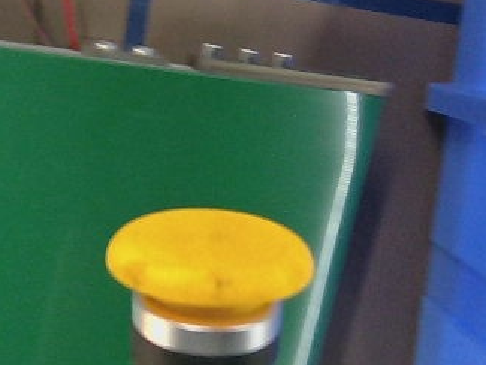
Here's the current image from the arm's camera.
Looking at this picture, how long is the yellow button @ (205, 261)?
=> Approximately 42 mm.
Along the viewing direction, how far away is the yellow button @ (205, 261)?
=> Approximately 139 mm.
